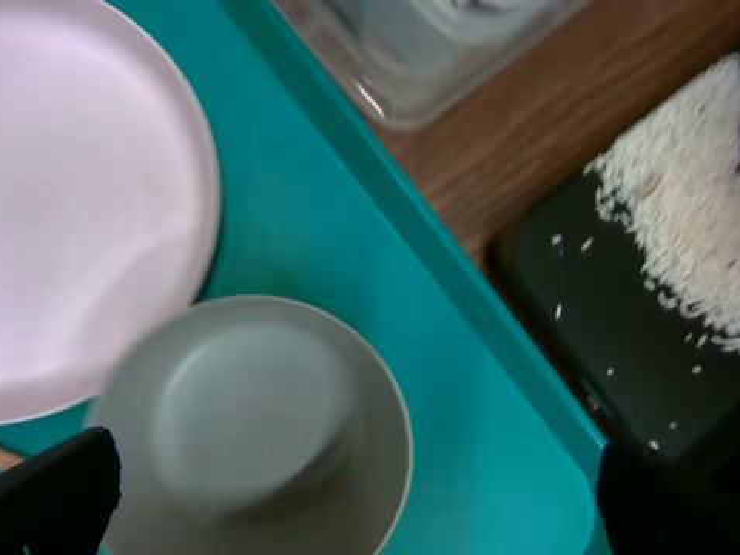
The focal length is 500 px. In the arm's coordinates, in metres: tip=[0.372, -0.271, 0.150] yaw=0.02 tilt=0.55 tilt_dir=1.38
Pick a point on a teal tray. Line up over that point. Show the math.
Teal tray: at (336, 241)
Spot straight below the gripper: (321, 376)
Gap right in the image ≈ 0.007 m
Gap up in the image ≈ 0.063 m
Image right, in the arm's axes = (cos(yaw), sin(yaw)) = (cos(0.02), sin(0.02)) = (1.000, 0.020)
Image up, in the arm's axes = (-sin(yaw), cos(yaw)) = (-0.020, 1.000)
Move = gap right · image right + gap up · image up = 0.007 · (1.000, 0.020) + 0.063 · (-0.020, 1.000) = (0.006, 0.063) m
New position = tip + move = (0.372, -0.271) + (0.006, 0.063) = (0.378, -0.208) m
Distance to move = √(0.006² + 0.063²) = 0.063 m
Lined up before the move (within 0.02 m)? 0.063 ≥ 0.02, so no
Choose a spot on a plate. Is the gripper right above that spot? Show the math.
Plate: at (42, 162)
Spot straight below the gripper: (321, 376)
Gap right in the image ≈ -0.125 m
Gap up in the image ≈ 0.094 m
Image right, in the arm's axes = (cos(yaw), sin(yaw)) = (cos(0.02), sin(0.02)) = (1.000, 0.020)
Image up, in the arm's axes = (-sin(yaw), cos(yaw)) = (-0.020, 1.000)
Move = gap right · image right + gap up · image up = -0.125 · (1.000, 0.020) + 0.094 · (-0.020, 1.000) = (-0.127, 0.091) m
New position = tip + move = (0.372, -0.271) + (-0.127, 0.091) = (0.245, -0.180) m
Distance to move = √((-0.127)² + 0.091²) = 0.156 m
Lined up (within 0.02 m)? 0.156 ≥ 0.02, so no
